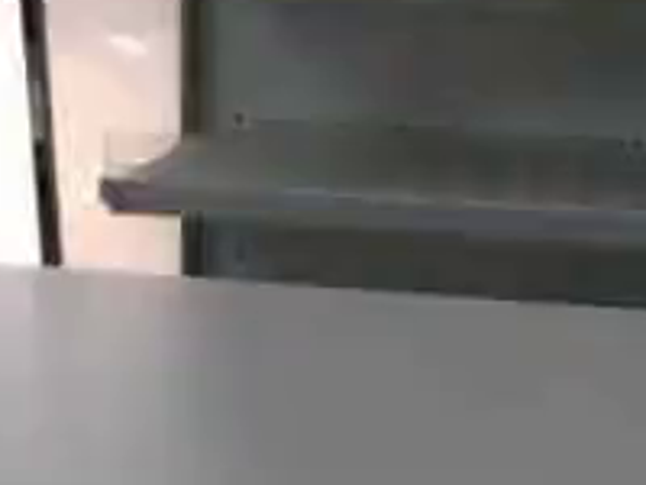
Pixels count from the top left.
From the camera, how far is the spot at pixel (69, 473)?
It's roughly 40.1 cm from the lens.
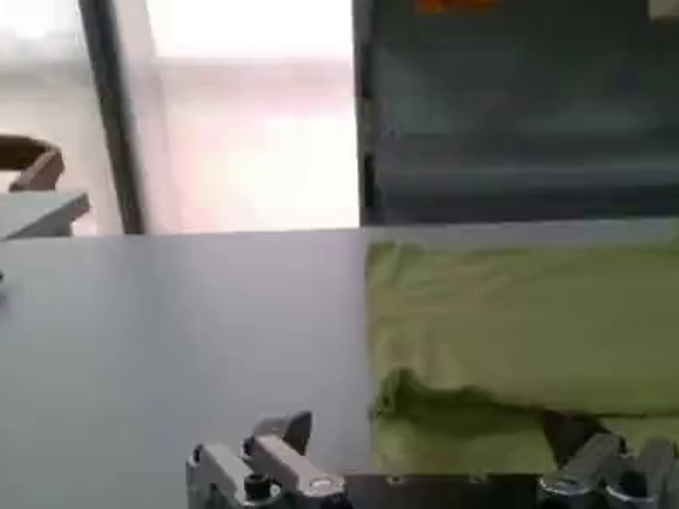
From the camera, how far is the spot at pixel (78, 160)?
It's roughly 173.2 cm from the lens.
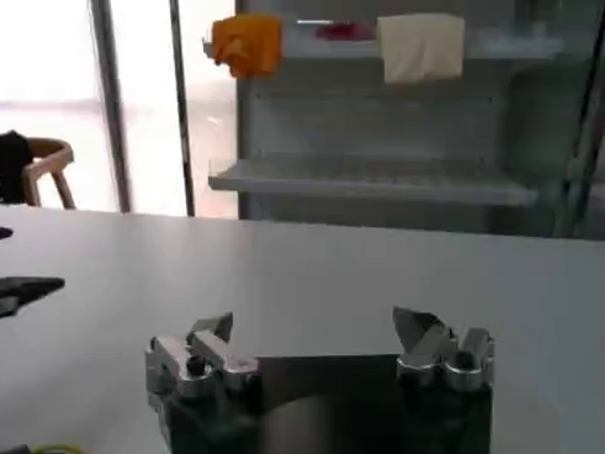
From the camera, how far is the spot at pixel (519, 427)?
It's roughly 25.1 cm from the lens.
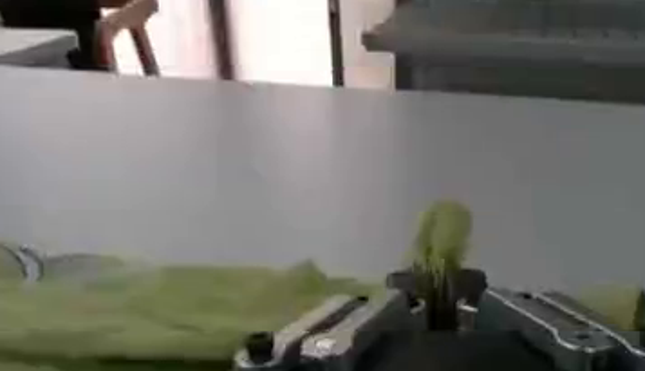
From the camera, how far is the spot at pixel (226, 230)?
It's roughly 40.2 cm from the lens.
